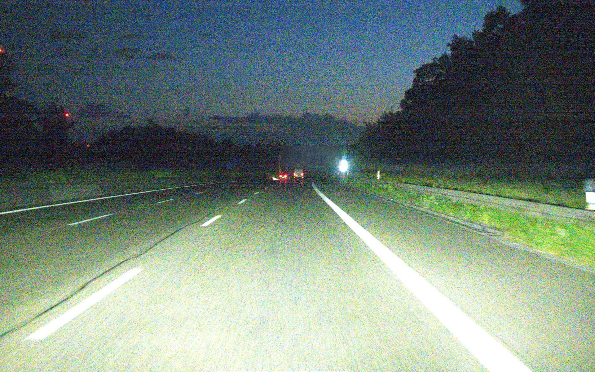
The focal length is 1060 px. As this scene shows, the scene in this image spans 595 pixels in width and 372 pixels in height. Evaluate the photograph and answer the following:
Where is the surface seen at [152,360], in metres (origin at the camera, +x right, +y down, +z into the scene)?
(-1.15, 1.43, 8.57)

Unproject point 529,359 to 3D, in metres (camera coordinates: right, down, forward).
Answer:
(1.88, 1.41, 8.50)

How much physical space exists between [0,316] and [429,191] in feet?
112

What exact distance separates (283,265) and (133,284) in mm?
3210

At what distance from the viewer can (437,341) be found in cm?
947

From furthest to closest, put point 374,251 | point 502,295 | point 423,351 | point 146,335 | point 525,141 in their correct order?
point 525,141
point 374,251
point 502,295
point 146,335
point 423,351

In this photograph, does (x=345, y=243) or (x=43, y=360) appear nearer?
(x=43, y=360)

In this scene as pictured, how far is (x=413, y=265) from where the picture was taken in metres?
16.6

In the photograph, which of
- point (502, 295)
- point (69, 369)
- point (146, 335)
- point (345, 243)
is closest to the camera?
point (69, 369)

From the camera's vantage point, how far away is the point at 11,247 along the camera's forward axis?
2011 centimetres

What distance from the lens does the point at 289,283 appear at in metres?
14.0

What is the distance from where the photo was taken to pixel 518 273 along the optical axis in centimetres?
1533

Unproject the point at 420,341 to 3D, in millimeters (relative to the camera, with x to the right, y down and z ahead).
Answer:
(1113, 1407, 9463)

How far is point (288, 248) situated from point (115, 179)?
139ft

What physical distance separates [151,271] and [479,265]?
509cm

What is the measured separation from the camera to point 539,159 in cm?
3543

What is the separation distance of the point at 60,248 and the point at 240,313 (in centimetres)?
945

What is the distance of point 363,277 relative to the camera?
1482 cm

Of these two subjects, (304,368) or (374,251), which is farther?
(374,251)

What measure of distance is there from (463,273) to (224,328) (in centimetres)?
600

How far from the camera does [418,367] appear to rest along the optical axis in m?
8.26

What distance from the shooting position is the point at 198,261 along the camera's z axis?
56.0 ft

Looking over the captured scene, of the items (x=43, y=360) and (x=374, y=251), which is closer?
(x=43, y=360)
